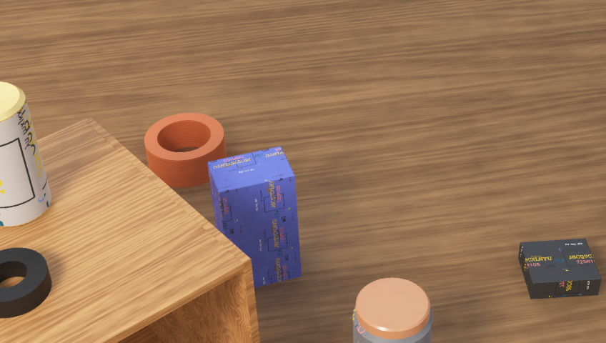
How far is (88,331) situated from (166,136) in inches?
25.52

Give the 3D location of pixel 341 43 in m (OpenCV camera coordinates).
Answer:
(0.065, -0.213, 1.668)

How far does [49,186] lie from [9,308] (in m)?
0.172

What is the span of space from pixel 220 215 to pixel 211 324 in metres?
0.186

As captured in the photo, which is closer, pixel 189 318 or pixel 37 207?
pixel 37 207

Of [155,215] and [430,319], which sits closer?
[155,215]

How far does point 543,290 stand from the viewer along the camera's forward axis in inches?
46.60

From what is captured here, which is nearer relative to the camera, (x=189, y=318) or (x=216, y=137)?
(x=189, y=318)

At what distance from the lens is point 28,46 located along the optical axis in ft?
5.601

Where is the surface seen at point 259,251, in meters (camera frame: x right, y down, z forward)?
(-0.053, 0.096, 1.195)

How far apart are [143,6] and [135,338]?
810 millimetres

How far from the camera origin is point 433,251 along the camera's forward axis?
1.265m

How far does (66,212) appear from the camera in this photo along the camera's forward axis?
0.930 m

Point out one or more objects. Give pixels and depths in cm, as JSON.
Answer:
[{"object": "box", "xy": [559, 269], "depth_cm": 119.1}]

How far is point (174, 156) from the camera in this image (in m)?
1.366

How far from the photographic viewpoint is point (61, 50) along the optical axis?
1.693m

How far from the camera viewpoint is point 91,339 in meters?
0.804

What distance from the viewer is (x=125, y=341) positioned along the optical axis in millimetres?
1159
